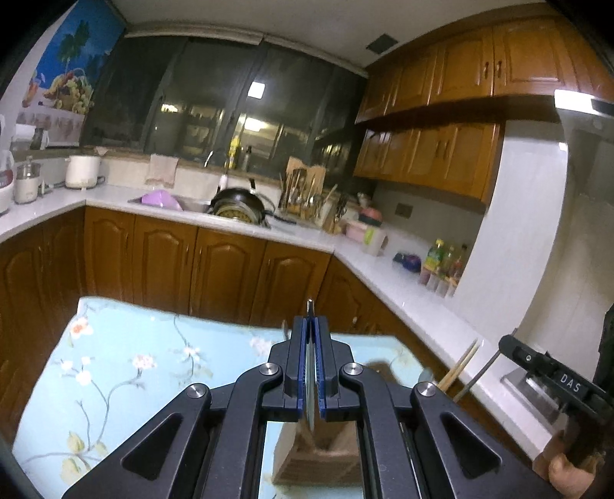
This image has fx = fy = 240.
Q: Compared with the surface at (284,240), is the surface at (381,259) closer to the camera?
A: no
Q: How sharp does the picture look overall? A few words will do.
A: Slightly soft and hazy
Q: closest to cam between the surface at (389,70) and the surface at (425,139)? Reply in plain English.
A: The surface at (425,139) is closer.
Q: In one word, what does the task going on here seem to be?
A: Sorting
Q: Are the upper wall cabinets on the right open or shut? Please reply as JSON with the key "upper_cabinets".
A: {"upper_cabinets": "shut"}
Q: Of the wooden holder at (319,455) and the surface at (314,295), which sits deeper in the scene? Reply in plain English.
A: The surface at (314,295).
